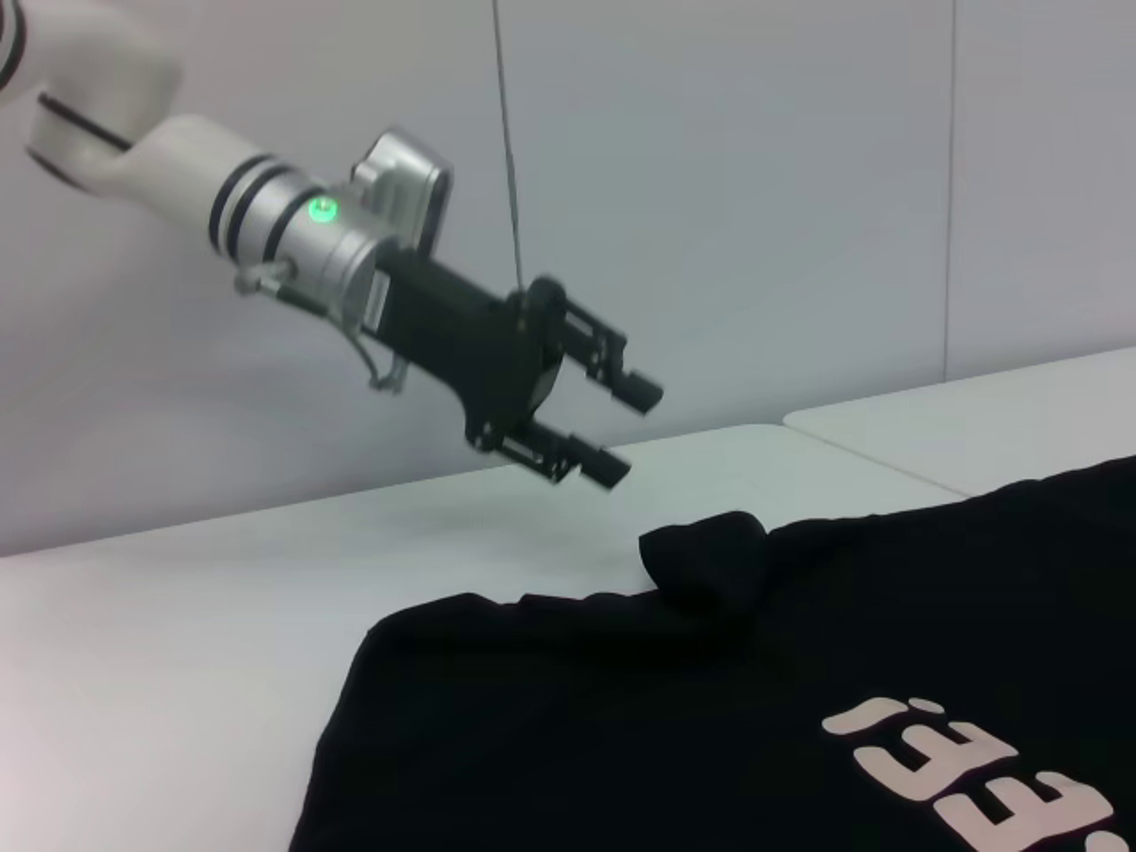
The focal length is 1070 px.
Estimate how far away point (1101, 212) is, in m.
0.962
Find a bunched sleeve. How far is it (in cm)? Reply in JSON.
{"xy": [710, 551], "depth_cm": 56.0}
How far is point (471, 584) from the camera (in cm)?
59.5
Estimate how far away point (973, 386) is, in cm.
92.1
